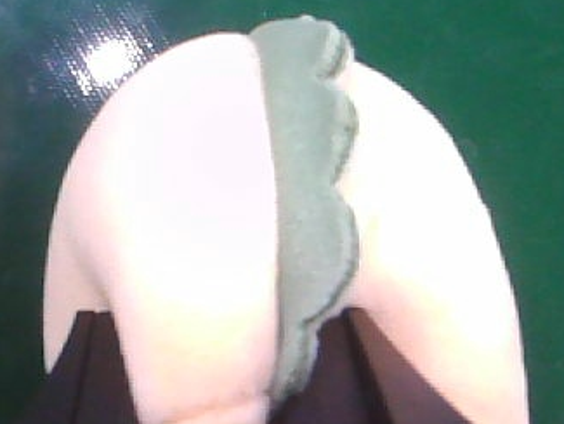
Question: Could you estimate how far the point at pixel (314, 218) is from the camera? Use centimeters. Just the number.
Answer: 9.3

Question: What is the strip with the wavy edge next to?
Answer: Pale, rounded shapes

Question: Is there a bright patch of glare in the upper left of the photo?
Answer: Yes, there is.

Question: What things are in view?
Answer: Pale rounded shapes, a grey-green scalloped strip and dark pieces at the bottom, against a dark green background.

